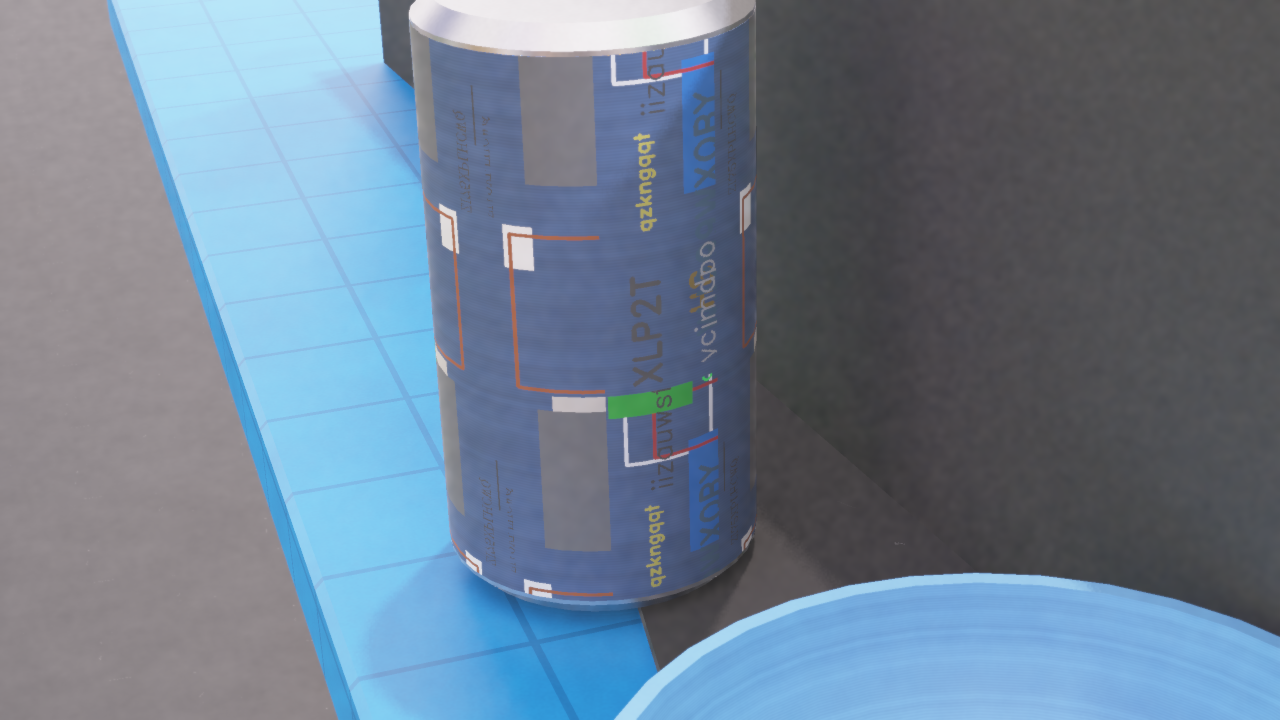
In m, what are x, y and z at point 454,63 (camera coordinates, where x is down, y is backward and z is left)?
(-0.053, -0.343, 0.033)

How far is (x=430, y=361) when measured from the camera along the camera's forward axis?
0.505 meters

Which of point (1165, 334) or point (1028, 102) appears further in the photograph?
point (1028, 102)

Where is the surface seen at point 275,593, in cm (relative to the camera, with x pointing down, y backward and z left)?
(25.8, -209.8, 40.2)

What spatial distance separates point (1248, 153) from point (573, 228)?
0.119 meters

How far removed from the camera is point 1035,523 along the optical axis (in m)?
0.371

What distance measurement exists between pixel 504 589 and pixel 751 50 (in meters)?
0.119

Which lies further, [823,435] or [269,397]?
[269,397]

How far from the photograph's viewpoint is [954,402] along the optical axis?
392 mm

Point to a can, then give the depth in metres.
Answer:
(592,289), 0.352 metres

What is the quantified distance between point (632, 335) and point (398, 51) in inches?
16.21

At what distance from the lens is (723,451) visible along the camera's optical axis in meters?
0.380

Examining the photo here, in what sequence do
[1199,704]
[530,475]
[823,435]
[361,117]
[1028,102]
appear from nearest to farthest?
[1199,704]
[1028,102]
[530,475]
[823,435]
[361,117]

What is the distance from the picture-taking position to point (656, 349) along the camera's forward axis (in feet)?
1.181

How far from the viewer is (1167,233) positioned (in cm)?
31.5

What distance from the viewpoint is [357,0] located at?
857 millimetres

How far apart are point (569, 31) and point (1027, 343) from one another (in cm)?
10.6

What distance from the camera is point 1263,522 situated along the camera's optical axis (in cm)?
30.7
